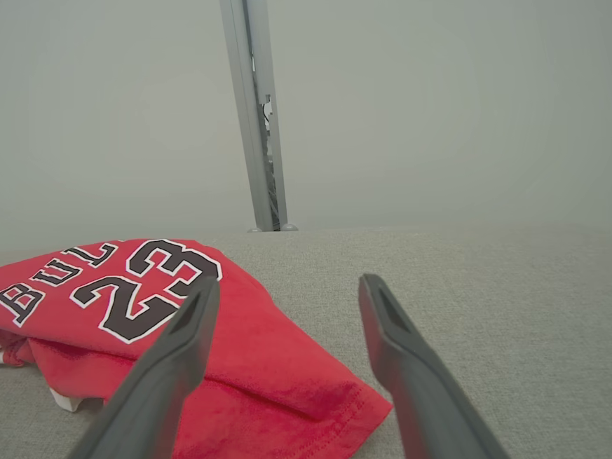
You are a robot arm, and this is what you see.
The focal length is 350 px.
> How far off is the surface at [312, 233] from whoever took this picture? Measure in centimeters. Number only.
43.6
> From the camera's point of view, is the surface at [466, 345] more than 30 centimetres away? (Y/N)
N
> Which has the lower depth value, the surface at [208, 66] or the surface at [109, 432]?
surface at [109, 432]
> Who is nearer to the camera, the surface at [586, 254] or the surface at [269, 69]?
surface at [586, 254]
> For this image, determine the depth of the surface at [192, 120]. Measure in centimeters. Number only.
65.7
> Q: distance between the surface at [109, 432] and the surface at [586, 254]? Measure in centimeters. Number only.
42.9
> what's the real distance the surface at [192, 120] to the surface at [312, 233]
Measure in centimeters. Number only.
37.8
